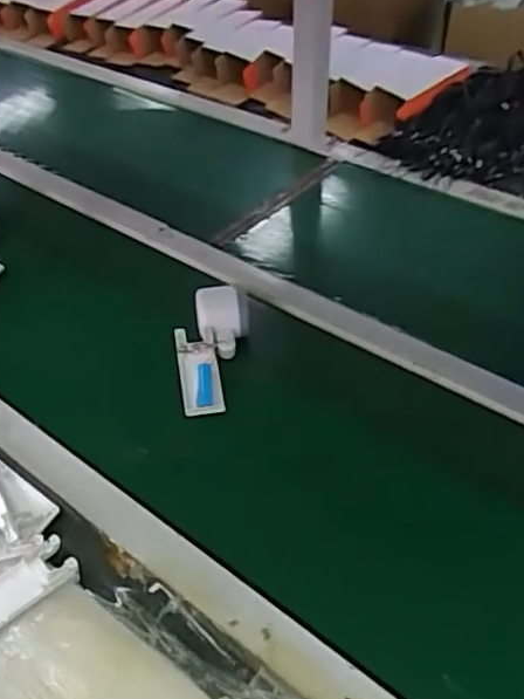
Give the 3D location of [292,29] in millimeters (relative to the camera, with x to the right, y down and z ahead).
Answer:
(57, -607, 1335)

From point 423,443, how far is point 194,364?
0.246 metres

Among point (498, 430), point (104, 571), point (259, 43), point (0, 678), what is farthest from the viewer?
point (259, 43)

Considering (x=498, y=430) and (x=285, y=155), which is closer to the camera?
(x=498, y=430)

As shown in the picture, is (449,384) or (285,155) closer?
(449,384)

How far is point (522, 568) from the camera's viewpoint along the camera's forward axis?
28.19 inches

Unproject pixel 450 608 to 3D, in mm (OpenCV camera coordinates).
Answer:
(207, 284, 745)

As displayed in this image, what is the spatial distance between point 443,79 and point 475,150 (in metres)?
0.206

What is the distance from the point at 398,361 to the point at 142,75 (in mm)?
846

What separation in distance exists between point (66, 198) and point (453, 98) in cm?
66.9

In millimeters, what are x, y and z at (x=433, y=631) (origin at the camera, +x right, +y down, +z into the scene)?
(190, 314, 753)

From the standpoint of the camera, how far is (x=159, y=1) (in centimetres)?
153.6

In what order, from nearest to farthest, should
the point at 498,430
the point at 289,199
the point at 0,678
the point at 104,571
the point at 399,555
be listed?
the point at 0,678 → the point at 104,571 → the point at 498,430 → the point at 399,555 → the point at 289,199

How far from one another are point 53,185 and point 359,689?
815 millimetres

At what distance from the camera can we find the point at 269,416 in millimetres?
681

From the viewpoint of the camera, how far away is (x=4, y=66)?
1.570 m

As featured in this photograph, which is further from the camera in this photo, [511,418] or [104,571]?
[511,418]

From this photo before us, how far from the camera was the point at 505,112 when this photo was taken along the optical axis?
1.160 m

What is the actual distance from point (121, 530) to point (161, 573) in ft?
0.177

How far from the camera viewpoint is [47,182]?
1.019 m

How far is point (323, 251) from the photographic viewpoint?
3.262 feet

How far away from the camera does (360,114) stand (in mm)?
1164

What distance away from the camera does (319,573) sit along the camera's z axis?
0.752 metres
